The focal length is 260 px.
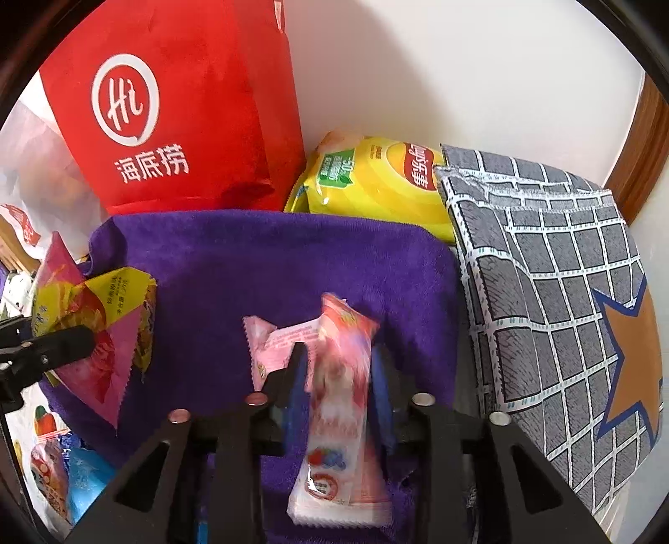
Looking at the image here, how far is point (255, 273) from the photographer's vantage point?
19.1cm

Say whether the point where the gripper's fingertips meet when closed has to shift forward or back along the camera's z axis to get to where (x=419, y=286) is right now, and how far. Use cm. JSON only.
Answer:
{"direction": "forward", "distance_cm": 2.6}

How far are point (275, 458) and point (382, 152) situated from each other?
0.25 meters

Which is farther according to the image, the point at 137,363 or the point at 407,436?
the point at 137,363

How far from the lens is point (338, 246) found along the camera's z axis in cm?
18.3

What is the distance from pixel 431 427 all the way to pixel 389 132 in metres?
0.27

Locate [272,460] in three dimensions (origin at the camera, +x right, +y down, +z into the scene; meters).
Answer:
(-0.040, 0.104, 0.123)

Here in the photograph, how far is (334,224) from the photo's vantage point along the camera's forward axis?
7.13 inches

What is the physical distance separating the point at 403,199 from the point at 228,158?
0.13 m

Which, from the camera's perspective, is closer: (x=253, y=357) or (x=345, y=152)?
(x=253, y=357)

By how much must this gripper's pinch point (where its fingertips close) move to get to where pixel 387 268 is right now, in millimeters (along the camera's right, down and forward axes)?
(31, -48, 42)

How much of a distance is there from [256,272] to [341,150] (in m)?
0.13

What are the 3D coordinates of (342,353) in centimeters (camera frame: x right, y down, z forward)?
(0.2, 3.7, 13.4)

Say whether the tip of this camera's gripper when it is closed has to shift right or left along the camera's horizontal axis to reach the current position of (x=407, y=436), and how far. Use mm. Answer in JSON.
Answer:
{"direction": "right", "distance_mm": 20}

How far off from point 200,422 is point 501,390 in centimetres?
13.0

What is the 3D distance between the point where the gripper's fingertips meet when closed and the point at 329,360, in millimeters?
8

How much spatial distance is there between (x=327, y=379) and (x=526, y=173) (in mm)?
244

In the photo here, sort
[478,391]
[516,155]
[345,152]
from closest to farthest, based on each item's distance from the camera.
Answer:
[478,391]
[345,152]
[516,155]

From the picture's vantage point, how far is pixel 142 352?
14.3cm

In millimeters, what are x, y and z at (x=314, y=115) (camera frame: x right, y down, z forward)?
(-26, -178, 228)

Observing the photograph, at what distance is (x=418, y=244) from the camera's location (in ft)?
0.56

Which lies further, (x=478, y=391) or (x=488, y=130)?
(x=488, y=130)

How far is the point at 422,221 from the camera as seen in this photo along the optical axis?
0.617 ft

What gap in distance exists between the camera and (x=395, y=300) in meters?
0.16

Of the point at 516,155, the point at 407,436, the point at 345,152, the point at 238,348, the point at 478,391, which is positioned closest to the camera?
the point at 407,436

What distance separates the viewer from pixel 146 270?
0.20m

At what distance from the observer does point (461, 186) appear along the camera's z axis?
15.7cm
